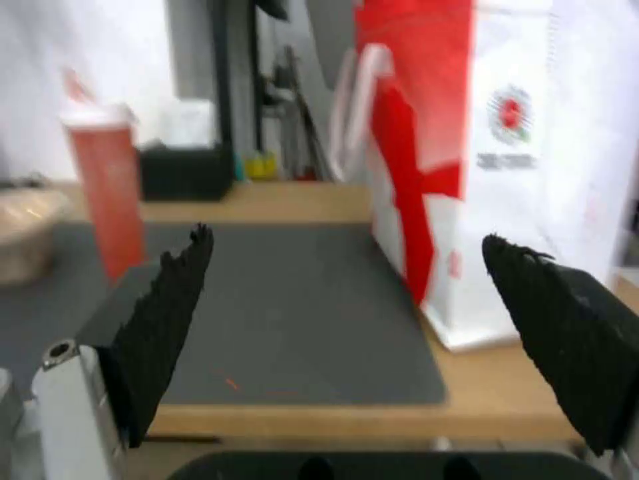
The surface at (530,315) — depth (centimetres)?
10.0
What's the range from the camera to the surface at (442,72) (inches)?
12.8
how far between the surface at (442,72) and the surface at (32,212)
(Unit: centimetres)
69.3
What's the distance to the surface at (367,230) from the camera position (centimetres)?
63.8
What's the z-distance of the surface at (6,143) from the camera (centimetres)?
91.6
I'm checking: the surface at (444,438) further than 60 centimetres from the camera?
no
